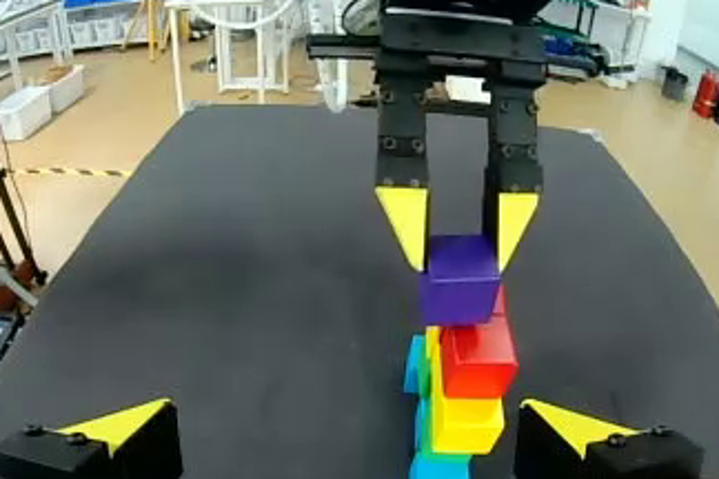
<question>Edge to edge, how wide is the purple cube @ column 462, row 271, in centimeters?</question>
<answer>3.3</answer>
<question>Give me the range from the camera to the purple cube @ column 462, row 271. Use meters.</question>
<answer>0.195</answer>
